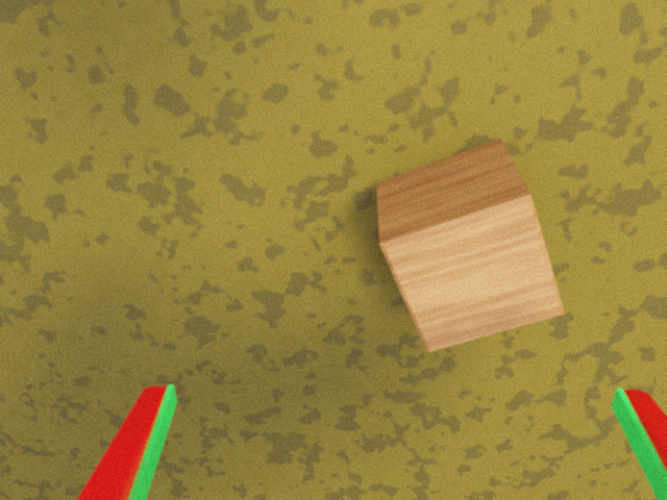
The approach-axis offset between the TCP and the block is 4.7 cm.
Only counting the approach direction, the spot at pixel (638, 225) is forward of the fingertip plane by 8.7 cm.
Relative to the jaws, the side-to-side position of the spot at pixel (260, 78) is 3.6 cm left.
